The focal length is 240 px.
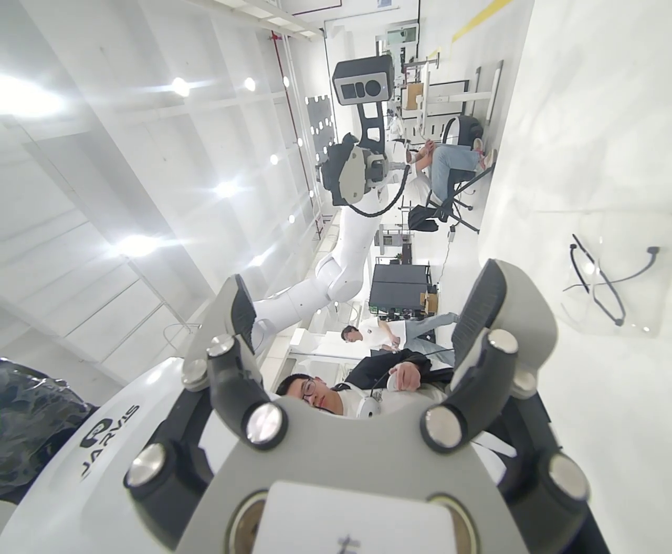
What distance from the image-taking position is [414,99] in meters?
2.463

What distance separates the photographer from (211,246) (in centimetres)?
440.4

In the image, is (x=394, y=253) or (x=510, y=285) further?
(x=394, y=253)

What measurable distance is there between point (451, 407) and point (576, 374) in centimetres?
26.4

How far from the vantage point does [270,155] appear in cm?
526.9

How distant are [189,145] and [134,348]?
3.469 metres

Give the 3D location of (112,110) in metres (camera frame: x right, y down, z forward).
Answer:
(-3.431, -2.089, 3.276)

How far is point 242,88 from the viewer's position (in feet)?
15.599

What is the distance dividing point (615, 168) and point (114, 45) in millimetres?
5570

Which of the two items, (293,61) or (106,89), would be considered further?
(293,61)

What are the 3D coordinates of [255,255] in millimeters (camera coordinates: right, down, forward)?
(-2218, -74, 5147)

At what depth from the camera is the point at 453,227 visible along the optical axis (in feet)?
11.601

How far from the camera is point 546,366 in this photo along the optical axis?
274 mm

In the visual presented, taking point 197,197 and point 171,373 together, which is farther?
point 197,197

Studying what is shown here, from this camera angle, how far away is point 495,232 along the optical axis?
42.9 cm

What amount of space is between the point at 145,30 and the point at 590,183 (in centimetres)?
573.2

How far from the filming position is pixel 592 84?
22.0cm
